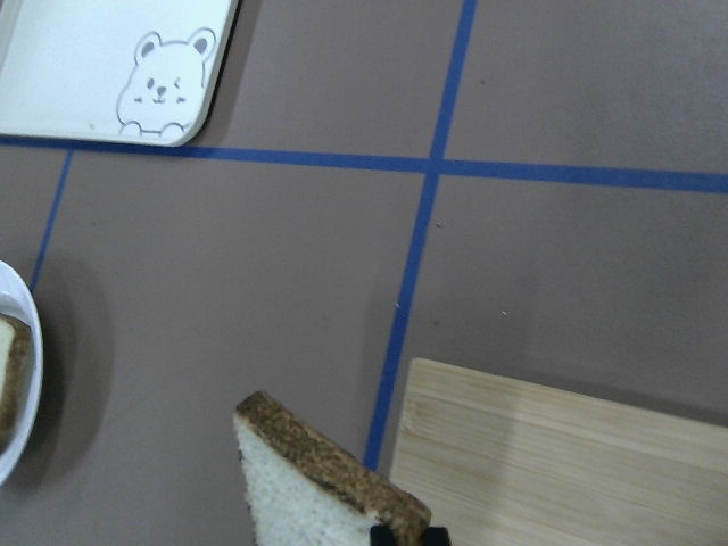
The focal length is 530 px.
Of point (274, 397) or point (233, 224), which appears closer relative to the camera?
point (274, 397)

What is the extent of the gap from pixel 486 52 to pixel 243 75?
8.14 inches

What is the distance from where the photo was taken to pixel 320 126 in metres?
0.40

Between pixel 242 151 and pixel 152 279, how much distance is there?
5.12 inches

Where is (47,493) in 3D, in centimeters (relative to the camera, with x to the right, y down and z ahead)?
(-26.7, 18.6, 44.0)

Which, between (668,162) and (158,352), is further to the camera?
(158,352)

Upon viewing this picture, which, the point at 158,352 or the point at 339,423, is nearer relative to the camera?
the point at 339,423

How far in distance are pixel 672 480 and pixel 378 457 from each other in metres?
0.16

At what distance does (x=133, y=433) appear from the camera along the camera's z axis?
0.41 m

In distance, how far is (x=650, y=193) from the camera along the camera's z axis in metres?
0.28

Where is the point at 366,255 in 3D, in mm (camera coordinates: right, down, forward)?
(1, -11, 354)

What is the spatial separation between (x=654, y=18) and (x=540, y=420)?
0.24 m

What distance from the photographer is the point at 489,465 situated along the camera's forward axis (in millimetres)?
278

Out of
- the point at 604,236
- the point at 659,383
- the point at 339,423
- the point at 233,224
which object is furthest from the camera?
the point at 233,224

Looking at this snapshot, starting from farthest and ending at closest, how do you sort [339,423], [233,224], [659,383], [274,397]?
[233,224] > [274,397] > [339,423] > [659,383]

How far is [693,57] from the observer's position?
0.29 m

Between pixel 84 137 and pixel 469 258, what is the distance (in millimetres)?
408

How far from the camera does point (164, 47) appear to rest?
49.6 centimetres

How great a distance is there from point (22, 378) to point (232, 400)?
0.688 feet

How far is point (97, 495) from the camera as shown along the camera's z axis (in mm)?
415

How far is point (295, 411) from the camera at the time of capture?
1.154 feet

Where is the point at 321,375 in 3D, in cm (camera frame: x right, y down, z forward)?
(-2.9, 6.9, 34.9)

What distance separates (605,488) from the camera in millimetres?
253
